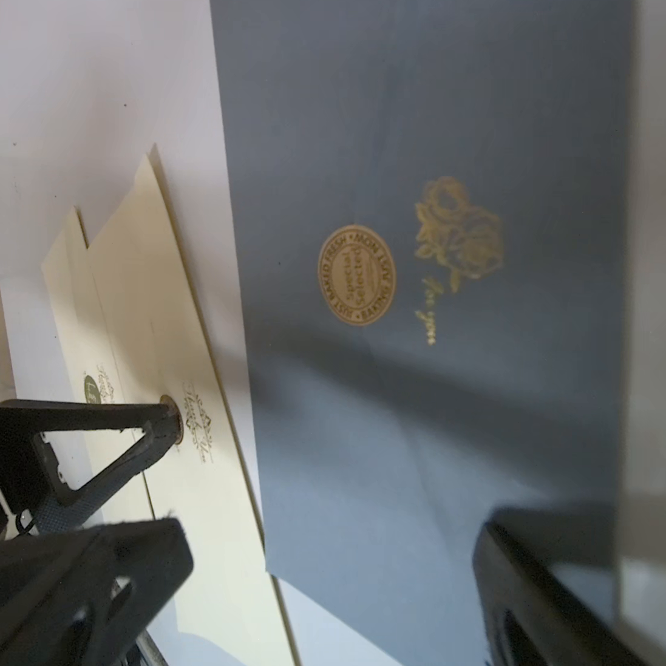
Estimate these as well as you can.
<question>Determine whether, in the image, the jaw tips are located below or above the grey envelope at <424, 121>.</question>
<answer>Below.</answer>
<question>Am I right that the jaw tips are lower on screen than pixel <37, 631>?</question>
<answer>No.</answer>
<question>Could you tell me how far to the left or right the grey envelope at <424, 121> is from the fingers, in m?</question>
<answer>0.029 metres to the right.</answer>
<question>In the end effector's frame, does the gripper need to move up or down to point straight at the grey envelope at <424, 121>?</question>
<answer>Up.</answer>
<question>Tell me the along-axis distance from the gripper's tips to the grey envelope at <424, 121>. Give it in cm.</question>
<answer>3.9 centimetres.</answer>
